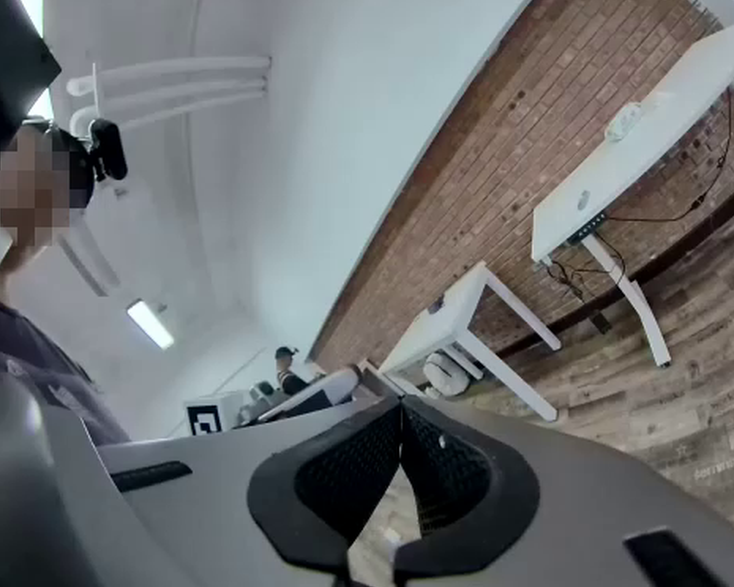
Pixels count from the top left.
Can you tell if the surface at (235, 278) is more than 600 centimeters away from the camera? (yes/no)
no
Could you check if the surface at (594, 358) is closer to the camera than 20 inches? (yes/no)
no
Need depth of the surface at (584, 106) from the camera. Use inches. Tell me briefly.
The camera is separated from the surface at (584, 106) by 23.5 inches.
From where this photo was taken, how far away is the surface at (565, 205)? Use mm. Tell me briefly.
In camera coordinates, the surface at (565, 205) has a depth of 640 millimeters.
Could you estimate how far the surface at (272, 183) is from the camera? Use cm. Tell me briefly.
Looking through the camera, the surface at (272, 183) is about 190.7 centimeters away.
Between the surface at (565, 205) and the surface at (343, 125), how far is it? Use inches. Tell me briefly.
Measured in 3D, the distance from the surface at (343, 125) to the surface at (565, 205) is 49.3 inches.
